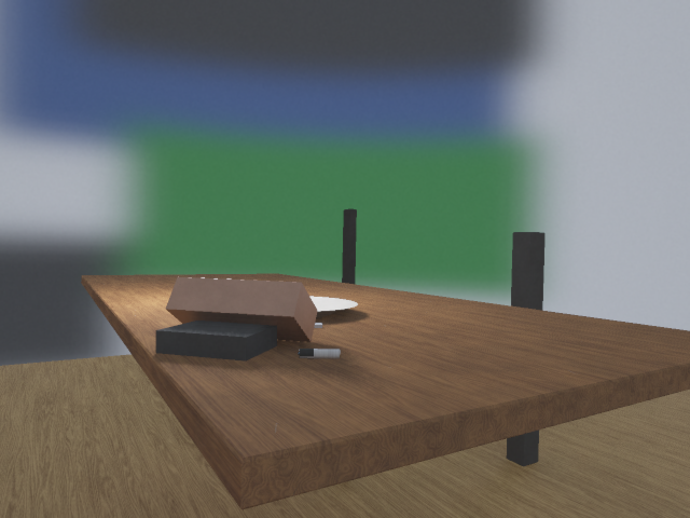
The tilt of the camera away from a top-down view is 89 degrees.
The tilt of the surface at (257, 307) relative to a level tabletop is 57 degrees.
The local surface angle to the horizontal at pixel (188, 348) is 90 degrees.
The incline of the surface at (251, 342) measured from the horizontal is 89 degrees.
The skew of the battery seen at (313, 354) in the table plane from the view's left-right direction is 3 degrees.
